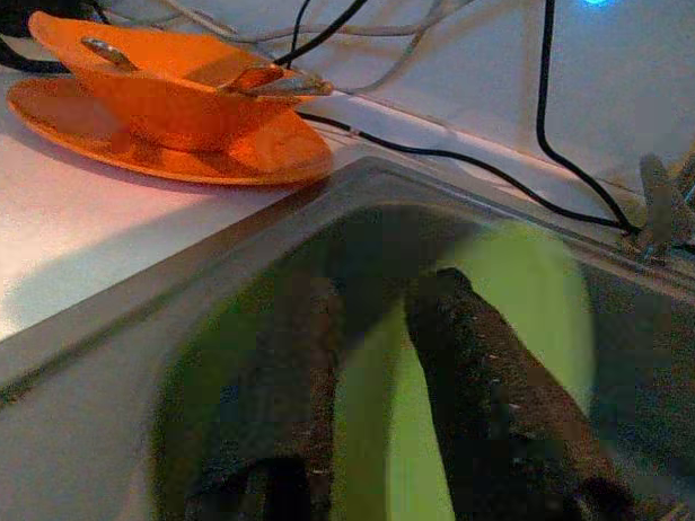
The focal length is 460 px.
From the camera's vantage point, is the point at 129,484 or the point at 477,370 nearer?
the point at 477,370

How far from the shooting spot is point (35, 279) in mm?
179

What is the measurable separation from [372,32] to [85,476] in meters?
0.42

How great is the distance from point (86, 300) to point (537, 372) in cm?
16.7

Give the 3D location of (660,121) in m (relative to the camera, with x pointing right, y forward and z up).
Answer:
(0.263, 0.374, 0.117)

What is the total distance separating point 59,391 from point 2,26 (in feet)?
1.44

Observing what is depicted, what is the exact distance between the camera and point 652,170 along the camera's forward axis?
33.1cm

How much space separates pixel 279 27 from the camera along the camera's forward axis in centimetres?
45.6

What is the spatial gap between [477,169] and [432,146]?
5.1cm

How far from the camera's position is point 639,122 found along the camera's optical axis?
380 millimetres

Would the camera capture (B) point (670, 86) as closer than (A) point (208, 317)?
No

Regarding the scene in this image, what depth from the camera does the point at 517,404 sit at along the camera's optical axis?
0.06 metres

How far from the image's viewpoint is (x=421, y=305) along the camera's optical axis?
0.09 m

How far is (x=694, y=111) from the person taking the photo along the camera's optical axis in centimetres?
36.3

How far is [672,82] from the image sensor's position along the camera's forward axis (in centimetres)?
36.0

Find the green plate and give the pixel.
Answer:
[517,317]

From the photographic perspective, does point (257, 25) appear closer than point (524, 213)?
No

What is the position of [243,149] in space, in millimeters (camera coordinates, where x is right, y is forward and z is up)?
(-80, 342, 85)
